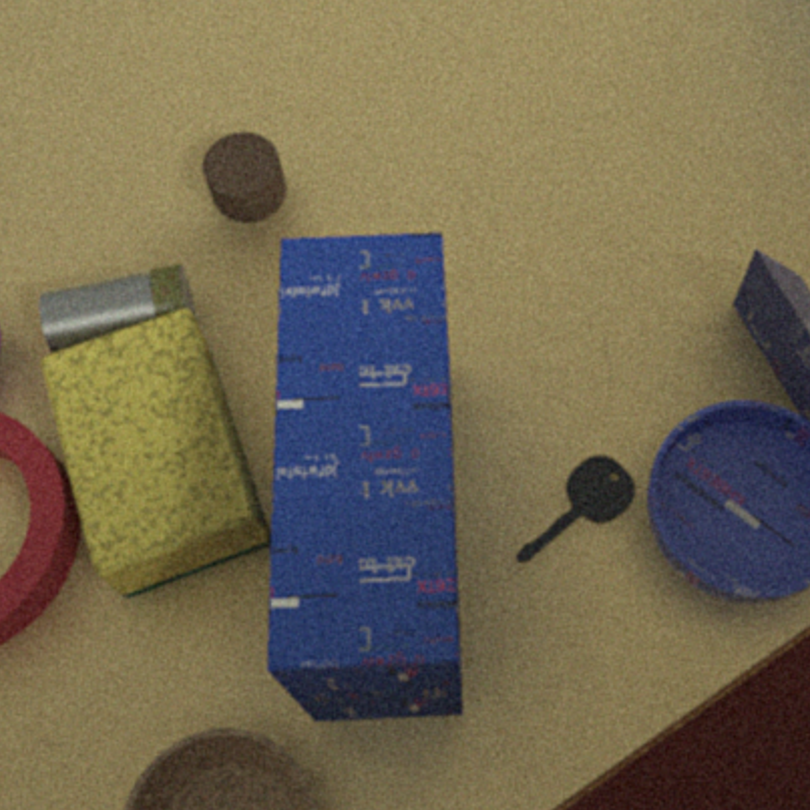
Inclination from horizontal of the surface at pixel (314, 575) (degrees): 0
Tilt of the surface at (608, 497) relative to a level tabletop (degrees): 0
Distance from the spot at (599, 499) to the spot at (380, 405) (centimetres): 14.2
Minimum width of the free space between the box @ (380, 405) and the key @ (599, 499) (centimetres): 2.4
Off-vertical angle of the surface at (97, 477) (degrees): 90
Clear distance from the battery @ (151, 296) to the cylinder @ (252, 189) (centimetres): 3.9
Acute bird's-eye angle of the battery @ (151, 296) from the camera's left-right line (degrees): 12
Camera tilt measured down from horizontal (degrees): 67
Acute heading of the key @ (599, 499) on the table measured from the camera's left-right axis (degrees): 39
